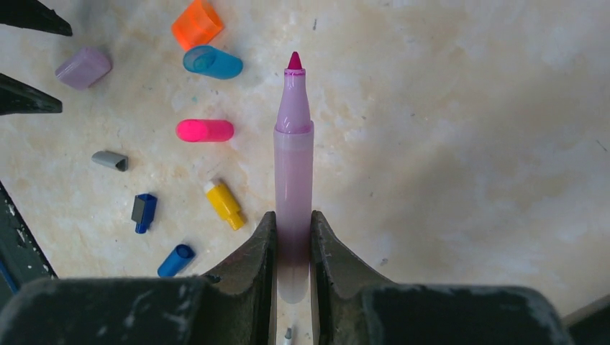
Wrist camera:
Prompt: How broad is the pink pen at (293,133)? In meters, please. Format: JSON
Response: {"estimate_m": 0.014}

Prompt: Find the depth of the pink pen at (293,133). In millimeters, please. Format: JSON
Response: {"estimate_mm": 105}

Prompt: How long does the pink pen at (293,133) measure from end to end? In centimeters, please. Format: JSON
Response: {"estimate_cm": 10.1}

